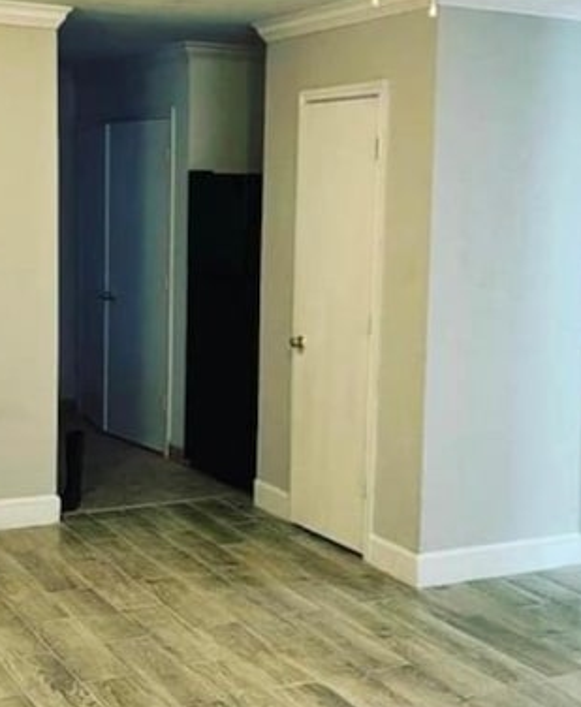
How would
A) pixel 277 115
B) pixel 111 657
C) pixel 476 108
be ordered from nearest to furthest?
pixel 111 657, pixel 476 108, pixel 277 115

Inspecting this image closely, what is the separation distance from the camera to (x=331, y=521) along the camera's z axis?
531 cm

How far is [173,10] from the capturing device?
17.2ft

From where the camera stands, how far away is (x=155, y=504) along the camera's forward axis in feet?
19.5

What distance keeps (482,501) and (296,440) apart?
104 centimetres

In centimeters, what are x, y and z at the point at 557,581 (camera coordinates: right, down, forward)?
(113, 97, 495)

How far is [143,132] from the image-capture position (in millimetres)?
7058

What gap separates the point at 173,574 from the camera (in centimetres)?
483

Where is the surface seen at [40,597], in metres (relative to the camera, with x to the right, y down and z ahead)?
(-0.98, 0.96, 4.51)

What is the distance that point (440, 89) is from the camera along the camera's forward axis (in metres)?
4.54

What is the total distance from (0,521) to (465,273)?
2.45m

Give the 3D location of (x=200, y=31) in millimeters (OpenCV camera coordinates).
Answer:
(-470, -1673, 5962)

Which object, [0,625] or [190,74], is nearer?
[0,625]

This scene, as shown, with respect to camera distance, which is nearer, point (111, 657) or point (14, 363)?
point (111, 657)

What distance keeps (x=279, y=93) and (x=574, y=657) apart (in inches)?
115

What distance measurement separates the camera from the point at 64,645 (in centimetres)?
403

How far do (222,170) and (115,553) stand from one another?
101 inches

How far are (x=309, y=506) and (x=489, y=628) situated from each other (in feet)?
4.43

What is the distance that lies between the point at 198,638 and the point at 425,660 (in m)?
0.81

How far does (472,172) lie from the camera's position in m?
4.66

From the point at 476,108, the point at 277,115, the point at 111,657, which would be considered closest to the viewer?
the point at 111,657

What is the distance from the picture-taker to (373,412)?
4.99 meters

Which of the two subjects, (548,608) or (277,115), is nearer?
(548,608)
